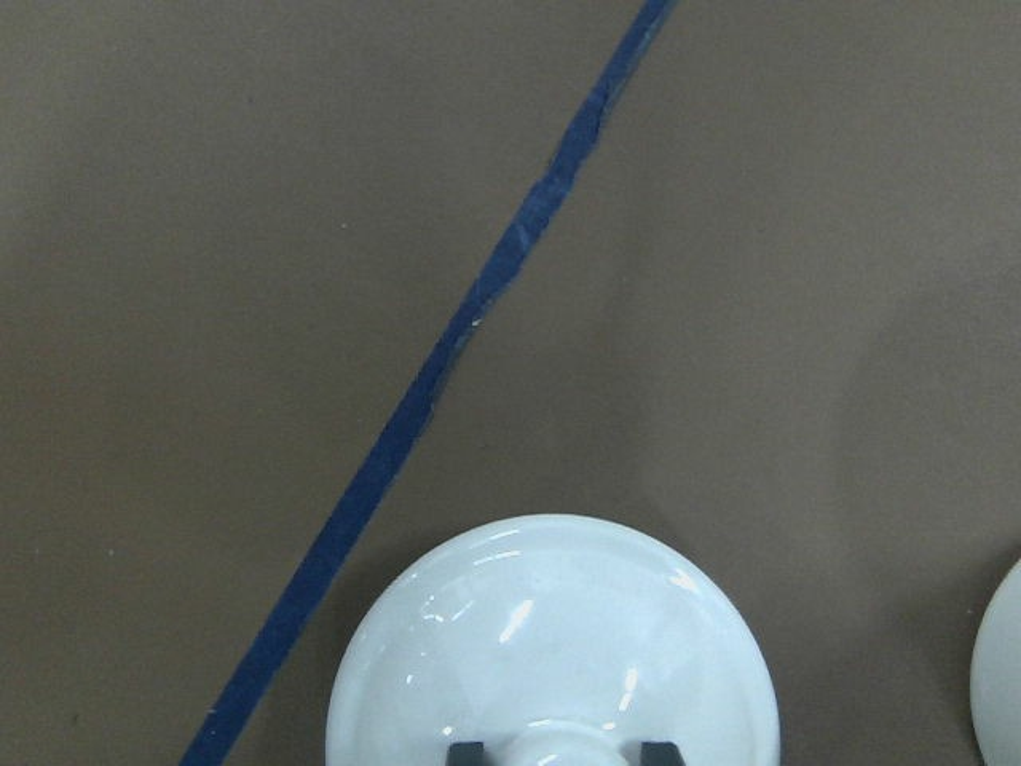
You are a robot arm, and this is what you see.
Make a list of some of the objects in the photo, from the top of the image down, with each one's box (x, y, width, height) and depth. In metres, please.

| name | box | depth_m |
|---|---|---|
| blue tape strip | [180, 0, 493, 766] | 0.200 |
| white plate | [970, 562, 51, 204] | 0.185 |

